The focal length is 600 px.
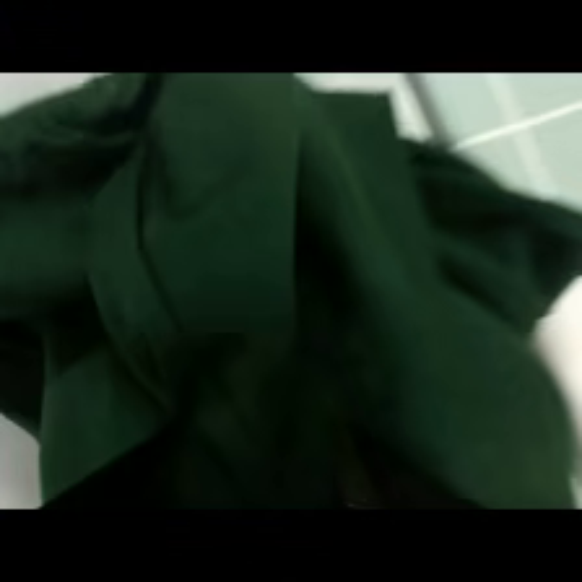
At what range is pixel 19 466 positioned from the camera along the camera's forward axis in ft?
0.863

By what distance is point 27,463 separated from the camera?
26.3 centimetres

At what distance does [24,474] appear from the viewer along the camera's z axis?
263 millimetres
